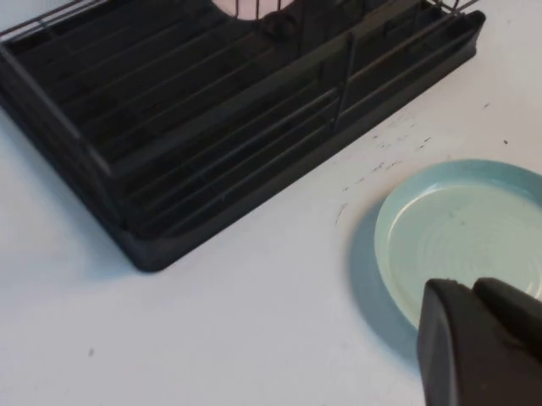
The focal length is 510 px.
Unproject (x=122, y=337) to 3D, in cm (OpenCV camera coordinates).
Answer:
(-11.4, 9.8, 39.3)

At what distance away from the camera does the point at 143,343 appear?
38.8 cm

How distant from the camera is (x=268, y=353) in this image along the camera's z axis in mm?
371

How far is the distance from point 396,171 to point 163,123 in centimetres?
22.3

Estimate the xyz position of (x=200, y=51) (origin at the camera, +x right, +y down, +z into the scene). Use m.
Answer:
(-0.077, -0.168, 0.552)

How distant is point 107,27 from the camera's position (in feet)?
1.932

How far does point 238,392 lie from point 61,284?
0.174 meters

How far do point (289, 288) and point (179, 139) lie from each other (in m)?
0.140

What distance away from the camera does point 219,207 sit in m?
0.427

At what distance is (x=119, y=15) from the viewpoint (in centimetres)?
60.3

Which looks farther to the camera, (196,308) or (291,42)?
(291,42)

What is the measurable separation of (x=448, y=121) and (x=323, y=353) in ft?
0.833

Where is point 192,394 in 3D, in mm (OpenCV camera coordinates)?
(-56, 131, 363)

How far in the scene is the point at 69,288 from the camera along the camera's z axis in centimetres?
42.1

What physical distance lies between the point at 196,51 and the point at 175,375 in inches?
13.42

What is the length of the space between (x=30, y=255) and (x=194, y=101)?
206mm

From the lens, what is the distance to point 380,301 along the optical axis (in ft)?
1.265

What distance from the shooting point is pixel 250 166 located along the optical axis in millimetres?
452

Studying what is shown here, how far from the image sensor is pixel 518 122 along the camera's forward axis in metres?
0.476

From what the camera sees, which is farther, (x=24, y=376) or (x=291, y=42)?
(x=291, y=42)
